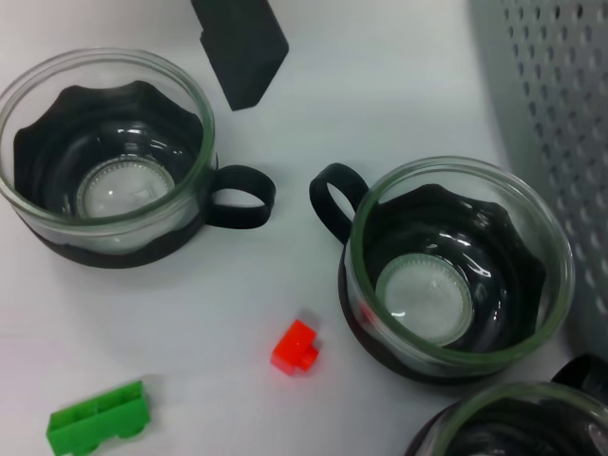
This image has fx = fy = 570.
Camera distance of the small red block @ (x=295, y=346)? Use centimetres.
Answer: 20.7 centimetres.
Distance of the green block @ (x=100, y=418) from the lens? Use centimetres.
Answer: The depth is 19.1 centimetres.
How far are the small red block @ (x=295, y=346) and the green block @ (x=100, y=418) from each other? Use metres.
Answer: It's about 0.069 metres.
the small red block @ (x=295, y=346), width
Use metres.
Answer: Probably around 0.015 metres.
